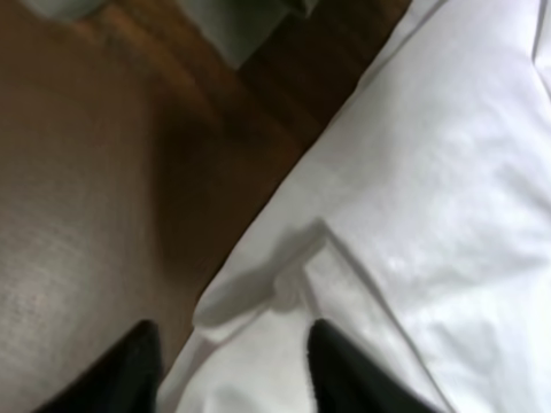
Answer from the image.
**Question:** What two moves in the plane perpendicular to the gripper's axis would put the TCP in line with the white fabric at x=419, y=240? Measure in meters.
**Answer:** 0.094 m right and 0.026 m down

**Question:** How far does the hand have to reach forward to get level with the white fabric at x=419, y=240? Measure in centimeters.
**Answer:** 9.1 cm

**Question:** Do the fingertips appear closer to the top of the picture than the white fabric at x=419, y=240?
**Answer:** no

